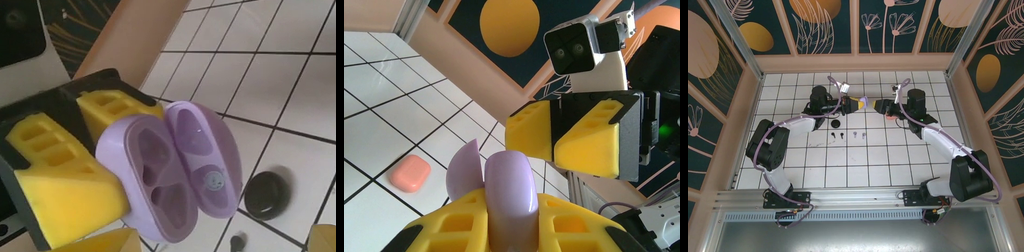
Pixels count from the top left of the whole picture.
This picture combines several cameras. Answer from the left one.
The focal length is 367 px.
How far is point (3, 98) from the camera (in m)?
0.174
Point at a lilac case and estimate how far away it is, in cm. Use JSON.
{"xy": [169, 171], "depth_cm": 13.2}
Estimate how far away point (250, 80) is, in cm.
49.8
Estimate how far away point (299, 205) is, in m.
0.347
